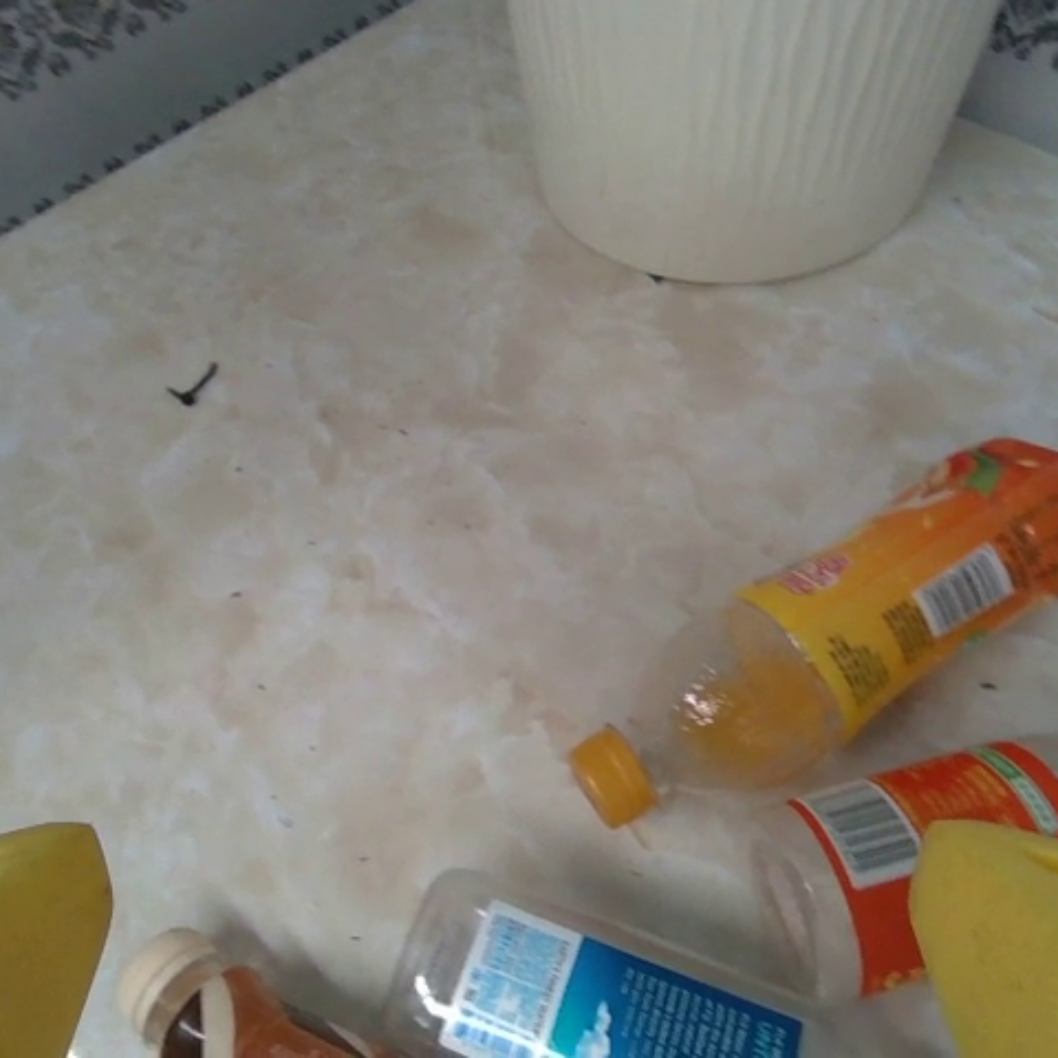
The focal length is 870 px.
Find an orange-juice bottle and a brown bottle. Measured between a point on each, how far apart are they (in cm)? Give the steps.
Orange-juice bottle: at (997, 534), depth: about 29.1 cm
Brown bottle: at (192, 1003), depth: about 26.5 cm
Gap in the image plane: about 30.0 cm
Depth gap = 29.1 - 26.5 = 2.6 cm
Straight-line distance = sqrt(gap in the image plane^2 + depth gap^2) = sqrt(30.0^2 + 2.6^2) = 30.1 cm
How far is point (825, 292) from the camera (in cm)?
44.1
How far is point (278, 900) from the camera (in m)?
0.312
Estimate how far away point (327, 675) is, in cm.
35.7
